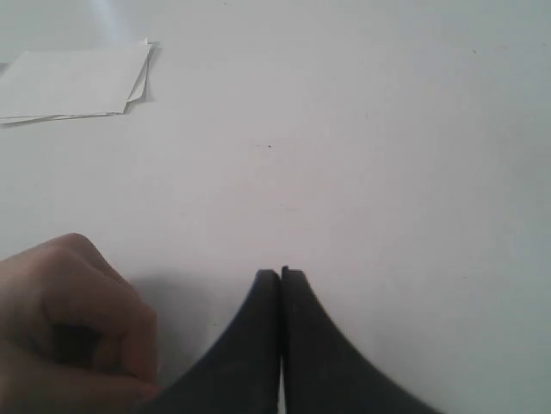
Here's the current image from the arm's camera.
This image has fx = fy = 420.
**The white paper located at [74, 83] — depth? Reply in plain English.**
The white paper located at [74, 83] sits 18 inches from the camera.

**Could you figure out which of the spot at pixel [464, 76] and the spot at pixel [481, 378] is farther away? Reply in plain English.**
For the spot at pixel [464, 76] versus the spot at pixel [481, 378], the deeper object is the spot at pixel [464, 76].

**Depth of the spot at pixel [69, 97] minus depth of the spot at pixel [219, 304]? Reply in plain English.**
Taking the spot at pixel [219, 304] as the reference, the spot at pixel [69, 97] is farther away by 7 inches.

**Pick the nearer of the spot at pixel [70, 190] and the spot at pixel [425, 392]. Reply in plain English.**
Comparing how far the spot at pixel [70, 190] and the spot at pixel [425, 392] are from the camera, the nearer is the spot at pixel [425, 392].

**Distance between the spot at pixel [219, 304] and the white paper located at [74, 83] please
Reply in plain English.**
Measured point to point, the spot at pixel [219, 304] and the white paper located at [74, 83] are 13 inches apart.

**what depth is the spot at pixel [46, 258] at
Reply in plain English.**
Looking through the camera, the spot at pixel [46, 258] is about 7 inches away.

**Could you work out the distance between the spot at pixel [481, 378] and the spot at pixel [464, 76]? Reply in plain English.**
Straight-line distance, the spot at pixel [481, 378] to the spot at pixel [464, 76]: 11 inches.

